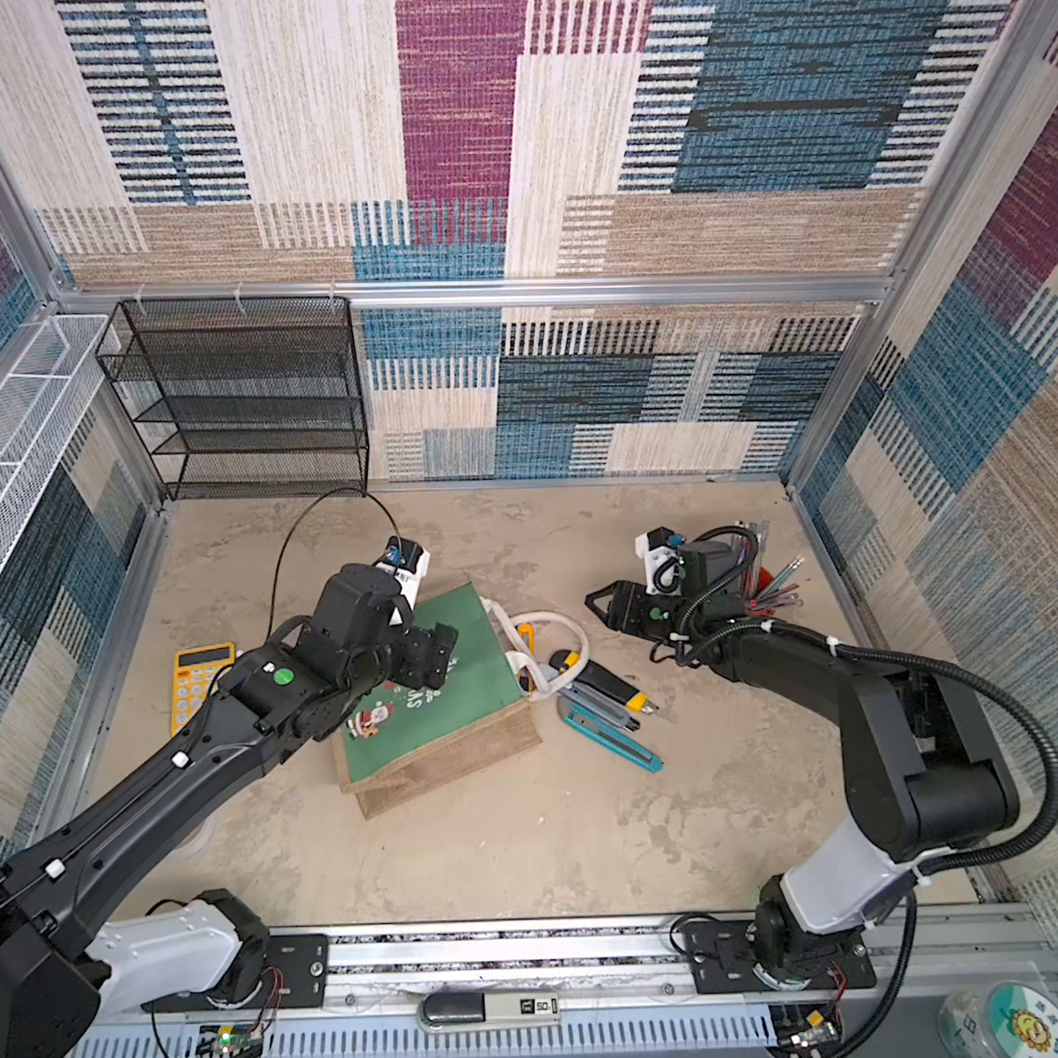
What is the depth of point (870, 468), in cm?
105.4
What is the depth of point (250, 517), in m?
1.19
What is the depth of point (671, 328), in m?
1.04
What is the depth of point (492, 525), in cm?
118.0
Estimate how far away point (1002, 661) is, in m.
0.81
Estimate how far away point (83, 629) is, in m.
1.04
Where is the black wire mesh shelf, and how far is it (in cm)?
(225, 396), 111.4 cm
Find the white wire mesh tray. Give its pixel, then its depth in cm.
(68, 355), 93.7 cm
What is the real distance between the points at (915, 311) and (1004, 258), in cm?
15.7
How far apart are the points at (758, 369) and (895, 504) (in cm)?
29.6
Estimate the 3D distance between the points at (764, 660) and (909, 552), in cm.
49.5
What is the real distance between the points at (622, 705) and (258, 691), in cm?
58.7
